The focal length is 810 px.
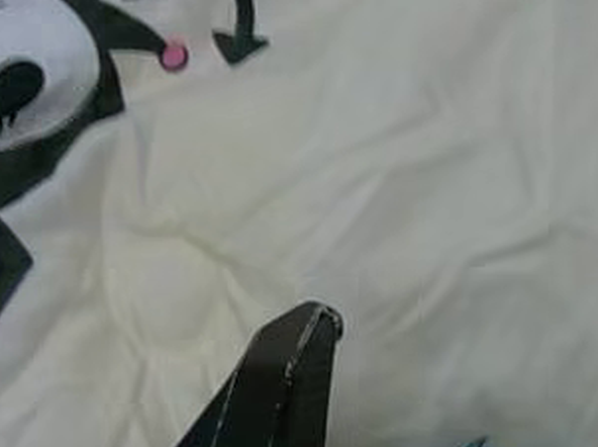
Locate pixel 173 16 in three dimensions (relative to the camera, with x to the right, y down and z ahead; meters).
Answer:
(-0.045, -0.076, 0.311)

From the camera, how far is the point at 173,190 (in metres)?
0.282

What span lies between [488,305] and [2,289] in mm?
153

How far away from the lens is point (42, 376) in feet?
0.866

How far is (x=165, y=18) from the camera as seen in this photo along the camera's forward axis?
310mm

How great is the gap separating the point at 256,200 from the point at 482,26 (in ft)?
0.369

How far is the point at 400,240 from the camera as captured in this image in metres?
0.270

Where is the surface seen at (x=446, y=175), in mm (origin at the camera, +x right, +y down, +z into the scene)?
(52, -17, 279)

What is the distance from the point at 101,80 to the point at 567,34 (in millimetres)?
174

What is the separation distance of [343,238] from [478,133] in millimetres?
64

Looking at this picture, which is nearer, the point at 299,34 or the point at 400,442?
the point at 400,442

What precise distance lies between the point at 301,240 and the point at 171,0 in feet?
0.352

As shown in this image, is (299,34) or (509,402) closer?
(509,402)

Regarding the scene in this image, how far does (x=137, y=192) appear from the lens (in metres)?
0.282

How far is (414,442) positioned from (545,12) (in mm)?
173

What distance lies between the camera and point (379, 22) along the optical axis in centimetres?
31.0

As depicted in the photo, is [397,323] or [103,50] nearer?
[397,323]

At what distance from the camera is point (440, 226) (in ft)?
0.890

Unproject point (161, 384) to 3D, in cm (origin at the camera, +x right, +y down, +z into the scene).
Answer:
(-4.4, 5.3, 27.3)

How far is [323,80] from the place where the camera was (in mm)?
299

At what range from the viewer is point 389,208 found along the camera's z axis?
274mm
